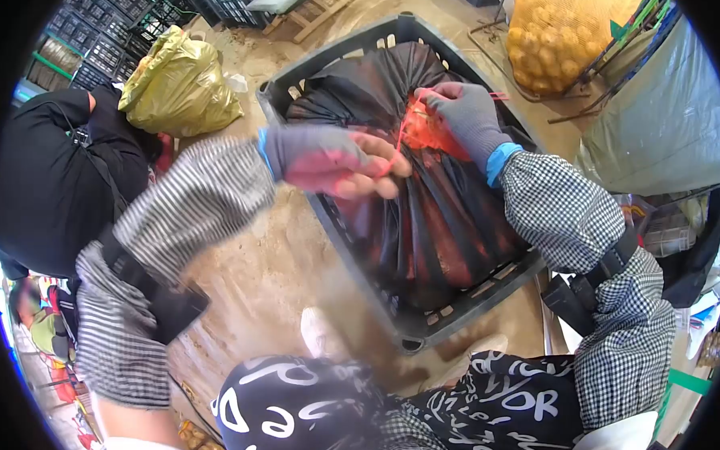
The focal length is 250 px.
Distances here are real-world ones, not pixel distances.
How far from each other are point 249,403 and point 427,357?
0.518 m

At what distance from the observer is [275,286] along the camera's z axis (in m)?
0.627

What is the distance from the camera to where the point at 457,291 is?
321 mm

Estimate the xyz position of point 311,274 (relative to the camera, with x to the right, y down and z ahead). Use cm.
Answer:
(-12.3, 12.6, 61.4)

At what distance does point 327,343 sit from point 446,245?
38.1 cm

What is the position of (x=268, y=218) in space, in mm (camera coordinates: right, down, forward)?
(-249, -16, 644)

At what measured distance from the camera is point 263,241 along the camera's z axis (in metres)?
0.645

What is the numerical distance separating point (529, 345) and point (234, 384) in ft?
2.261

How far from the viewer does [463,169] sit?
0.289 m

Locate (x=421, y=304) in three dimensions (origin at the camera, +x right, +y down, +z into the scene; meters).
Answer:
(0.089, 0.117, 0.341)

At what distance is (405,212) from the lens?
300mm

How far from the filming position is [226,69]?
31.40 inches

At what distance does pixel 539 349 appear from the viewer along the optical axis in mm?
489

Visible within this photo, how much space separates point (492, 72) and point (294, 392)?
0.893 m

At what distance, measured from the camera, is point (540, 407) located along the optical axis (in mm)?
140

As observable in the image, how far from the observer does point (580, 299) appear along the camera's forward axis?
0.152m

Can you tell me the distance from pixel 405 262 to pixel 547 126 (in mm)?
670

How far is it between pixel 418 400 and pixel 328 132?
46.4 cm
